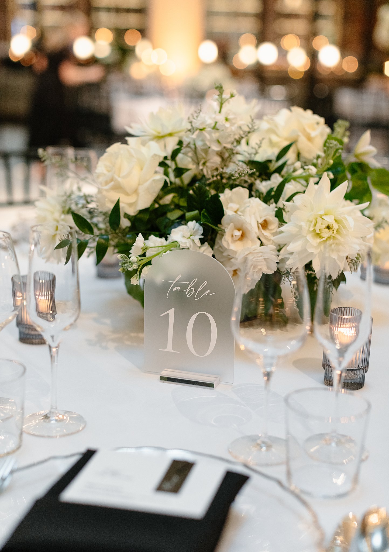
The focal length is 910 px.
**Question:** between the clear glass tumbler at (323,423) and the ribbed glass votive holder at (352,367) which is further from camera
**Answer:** The ribbed glass votive holder

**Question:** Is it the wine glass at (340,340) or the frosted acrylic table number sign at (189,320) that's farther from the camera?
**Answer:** The frosted acrylic table number sign

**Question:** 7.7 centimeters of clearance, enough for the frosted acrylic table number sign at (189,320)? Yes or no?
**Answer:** No

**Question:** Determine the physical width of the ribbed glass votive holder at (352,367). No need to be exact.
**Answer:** Around 6 centimeters

